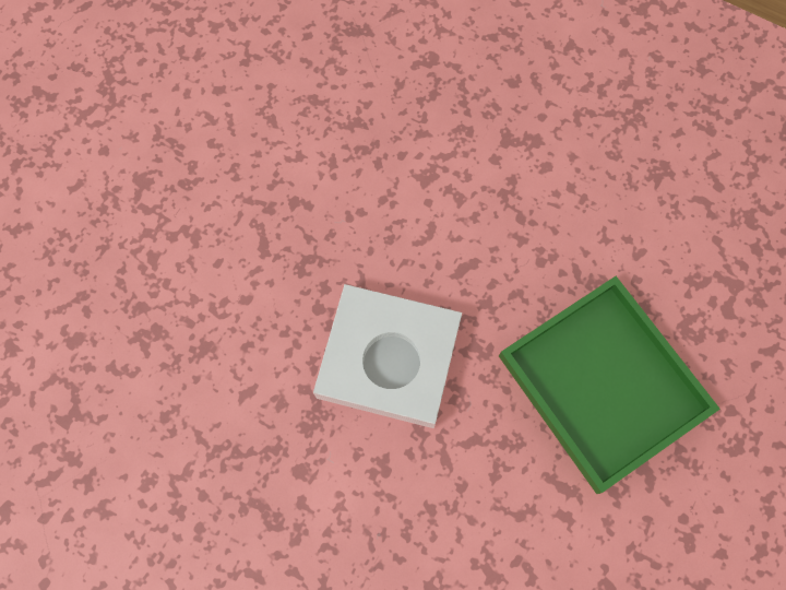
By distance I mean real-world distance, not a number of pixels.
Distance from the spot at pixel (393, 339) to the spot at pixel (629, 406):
6 inches
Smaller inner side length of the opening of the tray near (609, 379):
3 inches
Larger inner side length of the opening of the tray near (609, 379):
4 inches
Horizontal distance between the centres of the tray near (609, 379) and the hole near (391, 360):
5 inches
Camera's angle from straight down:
17°
